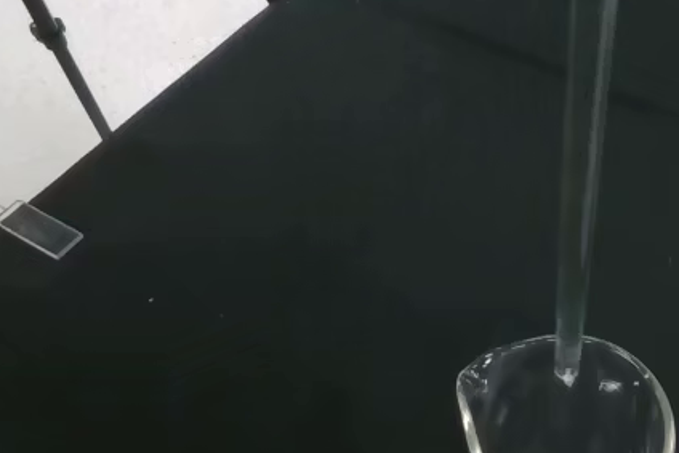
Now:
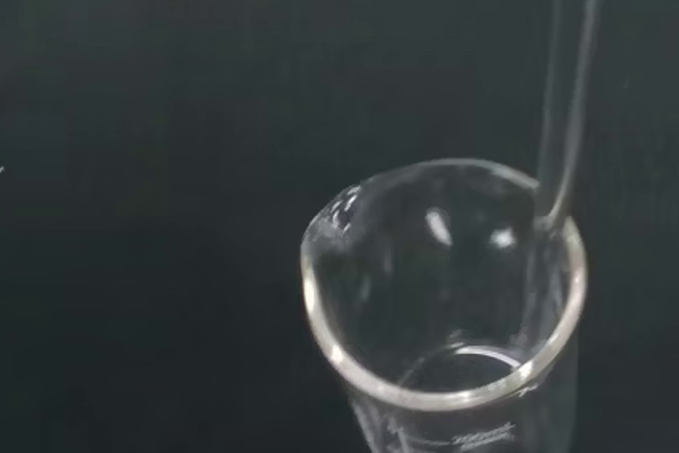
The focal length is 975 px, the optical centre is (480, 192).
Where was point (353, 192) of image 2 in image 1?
[495, 353]
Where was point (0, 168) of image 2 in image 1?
[149, 300]
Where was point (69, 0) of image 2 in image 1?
[202, 157]
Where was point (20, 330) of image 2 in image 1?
[170, 441]
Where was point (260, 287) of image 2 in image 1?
[370, 415]
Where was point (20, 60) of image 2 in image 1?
[162, 206]
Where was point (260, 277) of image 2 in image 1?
[370, 407]
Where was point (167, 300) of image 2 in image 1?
[293, 422]
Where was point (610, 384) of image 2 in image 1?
out of view
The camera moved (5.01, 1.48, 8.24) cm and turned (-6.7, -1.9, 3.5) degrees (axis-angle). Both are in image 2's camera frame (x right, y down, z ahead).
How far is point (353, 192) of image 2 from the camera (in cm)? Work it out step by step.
Same point in image 1: (495, 353)
Lens distortion: small
Without the rotation = (495, 353) rotated by (6.7, 1.9, -3.5) degrees = (533, 236)
Shift in x = 533 - 353 = 180 px
Pixels from centre = 533 - 480 = 53 px
Depth = (focal length * move right - pixels from centre * move ahead) / shift = (975 * 5.01 - 53 * 8.24) / 180 = (4884.75 - 436.72) / 180 = 4448.03 / 180 = 24.7 cm
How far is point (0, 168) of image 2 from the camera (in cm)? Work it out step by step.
Same point in image 1: (149, 300)
Lens distortion: too large to triangulate
Depth by eye ~ 38.6 cm
